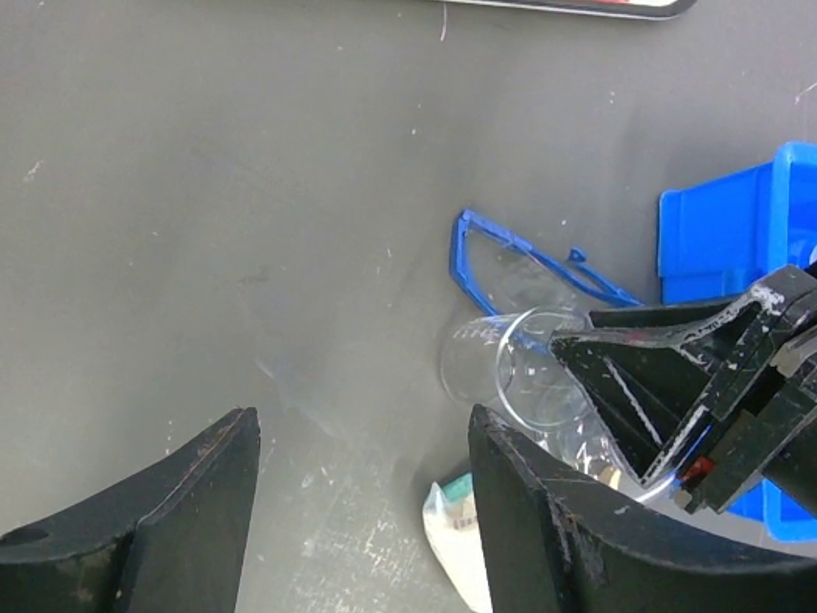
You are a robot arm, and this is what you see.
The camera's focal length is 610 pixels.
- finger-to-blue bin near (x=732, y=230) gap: 28.2cm
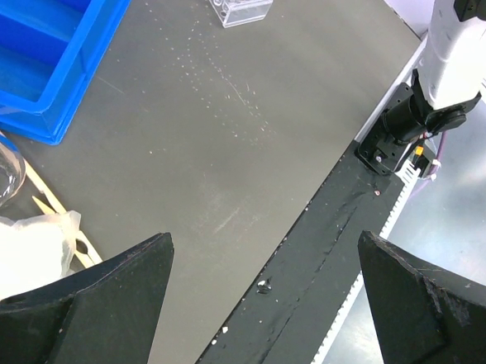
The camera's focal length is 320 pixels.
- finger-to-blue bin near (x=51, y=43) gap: 31.7cm
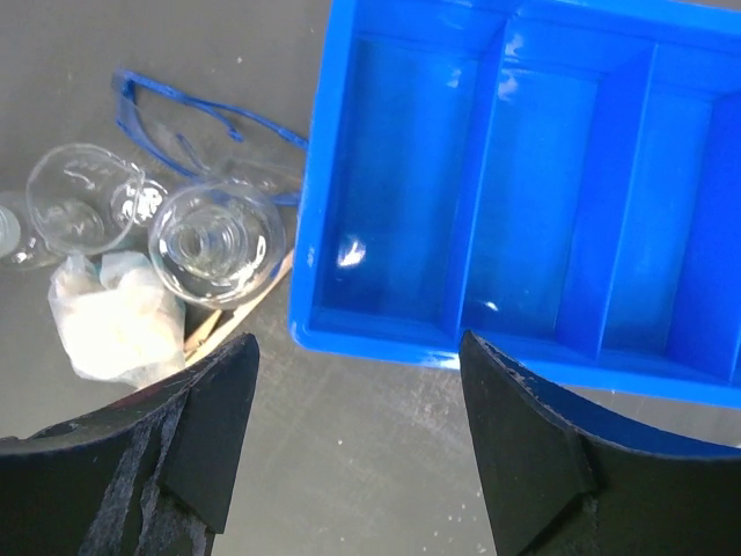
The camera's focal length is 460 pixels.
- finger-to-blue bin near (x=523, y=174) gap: 21.3cm
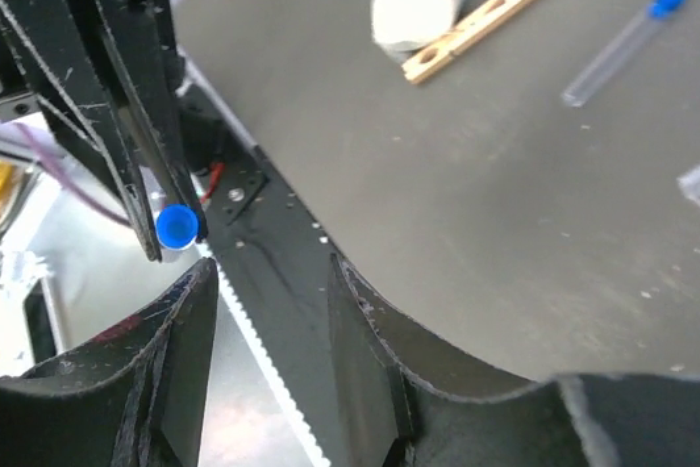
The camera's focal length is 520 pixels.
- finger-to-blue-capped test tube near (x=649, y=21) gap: 32.5cm
